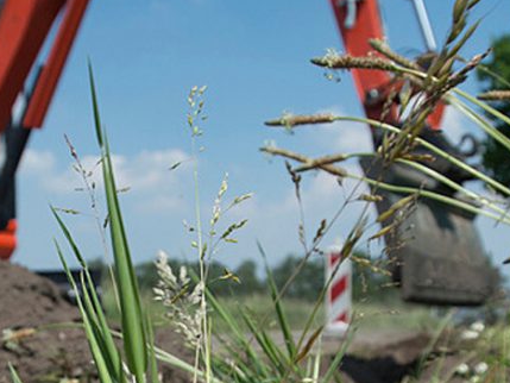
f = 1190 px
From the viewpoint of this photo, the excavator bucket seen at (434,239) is 4.410 meters away.
